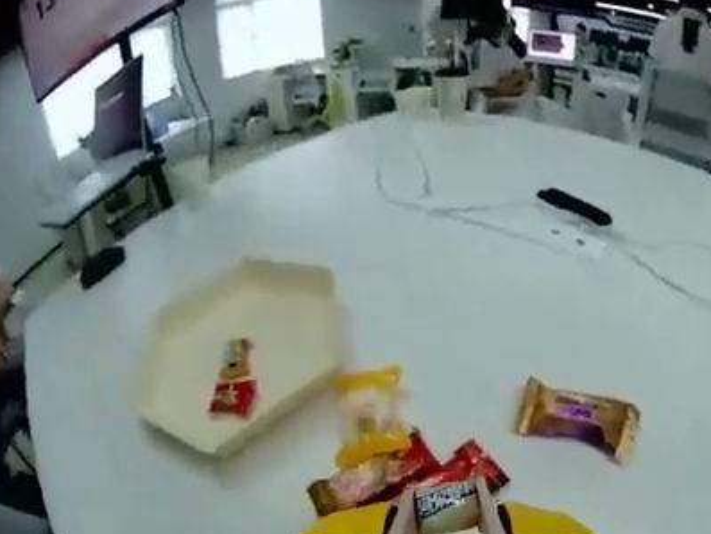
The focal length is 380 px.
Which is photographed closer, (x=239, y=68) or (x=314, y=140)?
(x=314, y=140)

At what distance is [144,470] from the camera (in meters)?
0.240

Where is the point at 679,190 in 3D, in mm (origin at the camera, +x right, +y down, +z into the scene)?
(570, -172, 499)

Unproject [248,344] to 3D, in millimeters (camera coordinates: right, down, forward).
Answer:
(-97, 64, 322)

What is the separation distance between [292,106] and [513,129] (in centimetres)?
412.6

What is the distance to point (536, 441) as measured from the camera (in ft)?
0.674

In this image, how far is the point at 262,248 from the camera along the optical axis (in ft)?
1.594

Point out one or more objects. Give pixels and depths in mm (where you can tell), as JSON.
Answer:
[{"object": "red snack", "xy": [233, 391], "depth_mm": 268}, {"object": "white cable", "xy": [685, 284]}, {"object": "cream hexagonal tray", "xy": [287, 316], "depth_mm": 349}, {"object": "small dark wrapped candy", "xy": [448, 506], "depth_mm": 106}, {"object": "black remote", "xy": [572, 205], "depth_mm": 437}]

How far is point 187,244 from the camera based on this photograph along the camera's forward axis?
1.807 feet

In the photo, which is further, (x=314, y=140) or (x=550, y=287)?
(x=314, y=140)

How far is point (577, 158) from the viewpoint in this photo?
2.081 ft

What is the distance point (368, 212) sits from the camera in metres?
0.516

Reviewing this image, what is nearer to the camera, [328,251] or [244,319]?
[244,319]

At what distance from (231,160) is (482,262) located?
4.129 m

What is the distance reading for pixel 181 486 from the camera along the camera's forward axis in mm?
225

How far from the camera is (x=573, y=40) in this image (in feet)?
6.739

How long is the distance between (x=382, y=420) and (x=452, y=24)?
14.745ft

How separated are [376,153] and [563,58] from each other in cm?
233.7
